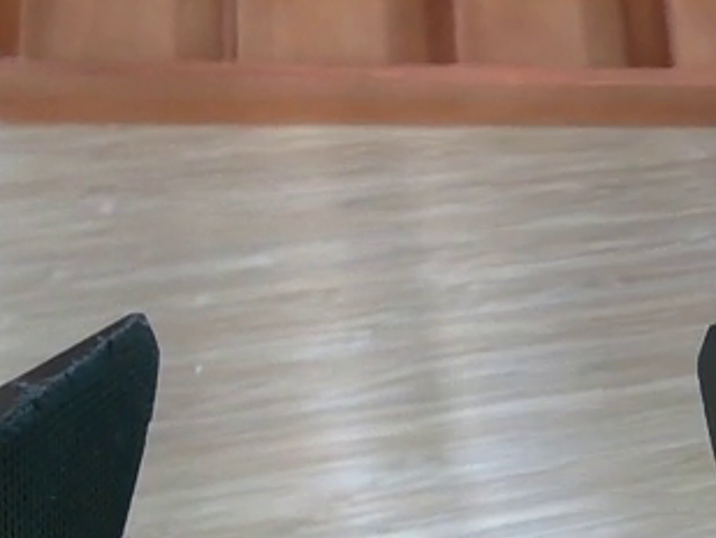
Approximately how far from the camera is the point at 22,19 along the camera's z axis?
1.197 feet

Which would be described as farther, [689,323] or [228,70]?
[689,323]

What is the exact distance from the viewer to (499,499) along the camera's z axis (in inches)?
13.59

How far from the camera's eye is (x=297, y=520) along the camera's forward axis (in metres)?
0.34

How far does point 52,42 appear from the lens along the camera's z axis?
0.36 metres

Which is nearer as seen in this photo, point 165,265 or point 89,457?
point 89,457

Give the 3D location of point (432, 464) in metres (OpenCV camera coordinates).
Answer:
(0.029, 0.074, 0.346)

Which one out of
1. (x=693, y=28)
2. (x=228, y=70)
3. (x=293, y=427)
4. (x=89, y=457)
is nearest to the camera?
(x=89, y=457)

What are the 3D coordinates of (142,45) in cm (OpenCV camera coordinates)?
(-8.4, -8.9, 36.8)

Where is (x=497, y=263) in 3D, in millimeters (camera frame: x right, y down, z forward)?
(56, -2, 364)

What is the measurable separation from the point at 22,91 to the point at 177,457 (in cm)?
14.1

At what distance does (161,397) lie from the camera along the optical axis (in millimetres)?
344

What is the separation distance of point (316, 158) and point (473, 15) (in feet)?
0.30

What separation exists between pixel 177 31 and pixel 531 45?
14.6cm

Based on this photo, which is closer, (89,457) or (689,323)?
(89,457)

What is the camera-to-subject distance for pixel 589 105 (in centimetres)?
35.5

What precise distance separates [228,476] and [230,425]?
1.8 centimetres

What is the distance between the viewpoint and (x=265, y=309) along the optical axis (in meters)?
0.35

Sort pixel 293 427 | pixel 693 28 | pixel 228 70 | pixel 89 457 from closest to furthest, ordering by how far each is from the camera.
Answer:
pixel 89 457 → pixel 228 70 → pixel 293 427 → pixel 693 28

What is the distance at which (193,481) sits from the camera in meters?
0.34

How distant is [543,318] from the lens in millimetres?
361

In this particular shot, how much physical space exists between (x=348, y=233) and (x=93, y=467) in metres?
0.24

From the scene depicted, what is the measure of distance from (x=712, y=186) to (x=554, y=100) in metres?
0.09
